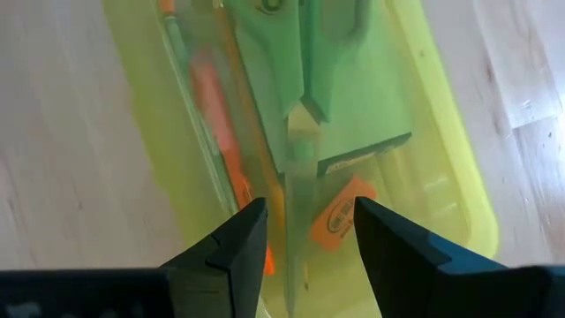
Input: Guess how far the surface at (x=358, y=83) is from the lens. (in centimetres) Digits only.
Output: 18.5
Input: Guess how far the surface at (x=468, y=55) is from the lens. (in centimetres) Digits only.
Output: 20.0
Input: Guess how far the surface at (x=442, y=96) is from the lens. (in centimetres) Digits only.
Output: 19.6
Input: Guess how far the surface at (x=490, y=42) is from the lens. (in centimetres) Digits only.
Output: 20.3
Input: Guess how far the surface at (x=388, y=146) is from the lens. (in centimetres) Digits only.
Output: 18.7
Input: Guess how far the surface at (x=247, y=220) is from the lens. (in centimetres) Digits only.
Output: 8.3
